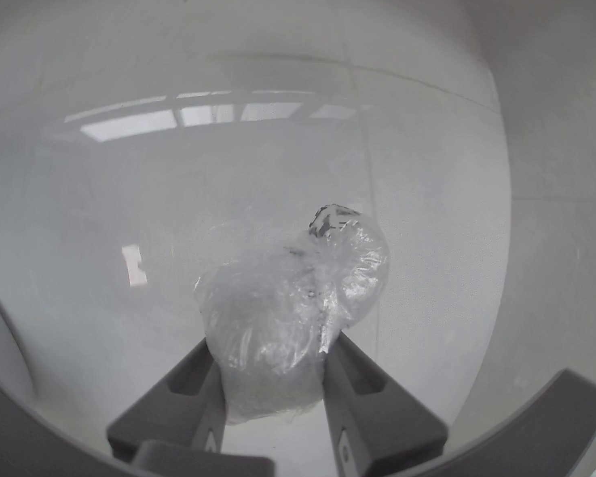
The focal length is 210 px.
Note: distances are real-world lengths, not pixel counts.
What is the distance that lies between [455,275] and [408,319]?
117 millimetres

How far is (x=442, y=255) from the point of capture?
26.9cm

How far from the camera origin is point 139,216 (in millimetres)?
131

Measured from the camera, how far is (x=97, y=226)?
0.119m

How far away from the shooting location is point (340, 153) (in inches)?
7.18

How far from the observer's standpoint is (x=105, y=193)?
0.117 m

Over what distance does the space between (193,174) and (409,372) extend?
0.397 metres

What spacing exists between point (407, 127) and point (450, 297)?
10.38 inches

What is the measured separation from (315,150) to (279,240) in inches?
3.31

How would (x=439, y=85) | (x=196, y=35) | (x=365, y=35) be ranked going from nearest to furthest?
(x=196, y=35) → (x=365, y=35) → (x=439, y=85)

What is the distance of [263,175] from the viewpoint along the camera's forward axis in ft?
0.528

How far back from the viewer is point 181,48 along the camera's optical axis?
0.113 metres

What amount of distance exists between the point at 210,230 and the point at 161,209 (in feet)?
0.137

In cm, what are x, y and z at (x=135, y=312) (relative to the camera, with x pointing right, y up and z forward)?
(-13.2, -6.7, 14.0)

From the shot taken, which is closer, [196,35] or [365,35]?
[196,35]

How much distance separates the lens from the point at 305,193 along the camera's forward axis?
176 millimetres

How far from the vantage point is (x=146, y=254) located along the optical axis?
0.450 feet

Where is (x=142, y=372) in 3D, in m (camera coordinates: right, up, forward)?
(-0.136, -0.129, 0.146)

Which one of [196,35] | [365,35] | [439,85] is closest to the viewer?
[196,35]

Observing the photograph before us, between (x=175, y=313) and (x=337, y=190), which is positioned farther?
(x=337, y=190)

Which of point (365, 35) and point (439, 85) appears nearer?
point (365, 35)

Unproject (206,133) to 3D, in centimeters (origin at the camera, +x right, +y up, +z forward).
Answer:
(-7.0, 8.0, 13.7)

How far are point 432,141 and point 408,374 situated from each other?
34.1 cm
